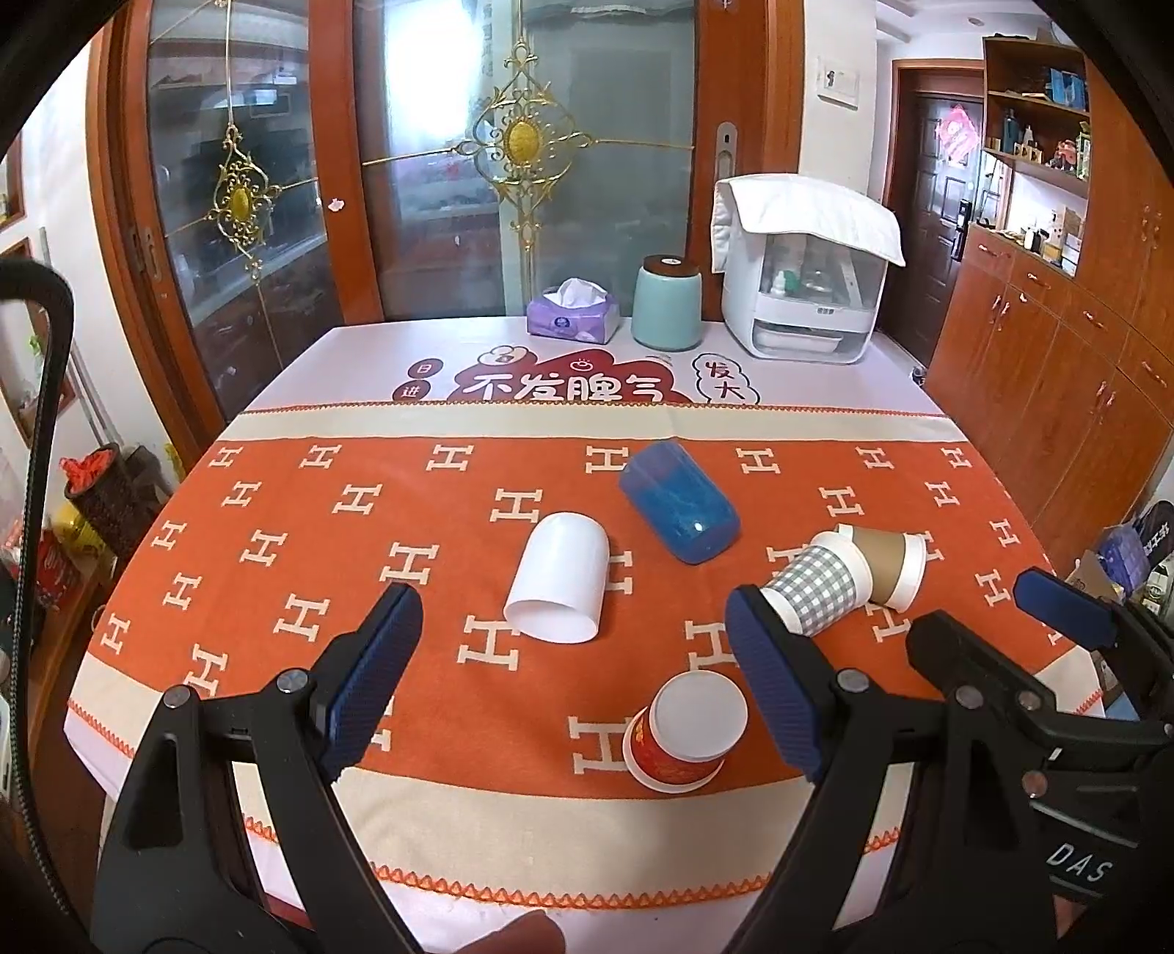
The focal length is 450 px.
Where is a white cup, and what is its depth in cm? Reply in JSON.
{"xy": [556, 594], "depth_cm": 30.5}
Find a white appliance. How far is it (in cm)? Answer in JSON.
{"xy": [805, 249], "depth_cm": 59.7}
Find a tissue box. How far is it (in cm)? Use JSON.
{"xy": [548, 319], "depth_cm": 72.6}
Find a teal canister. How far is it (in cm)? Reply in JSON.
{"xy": [666, 310], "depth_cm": 67.2}
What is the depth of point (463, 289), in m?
0.845
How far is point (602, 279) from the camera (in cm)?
84.7
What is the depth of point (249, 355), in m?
1.340
